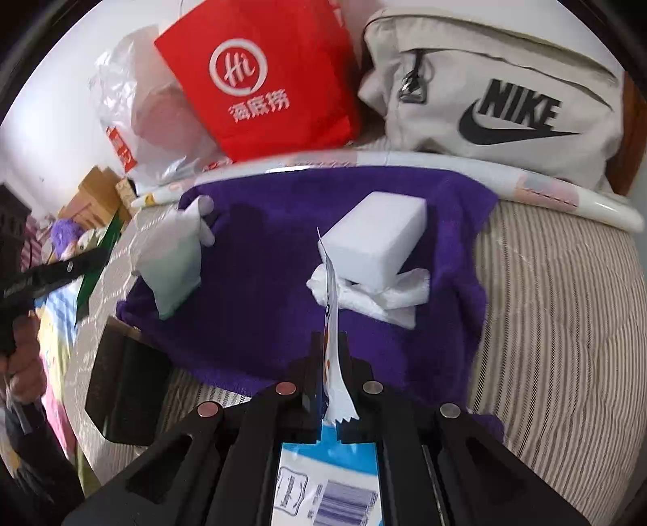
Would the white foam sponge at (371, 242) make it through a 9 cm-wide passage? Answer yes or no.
Yes
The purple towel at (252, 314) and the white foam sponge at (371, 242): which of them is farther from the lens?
The purple towel
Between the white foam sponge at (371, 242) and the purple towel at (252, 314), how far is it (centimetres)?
12.3 cm
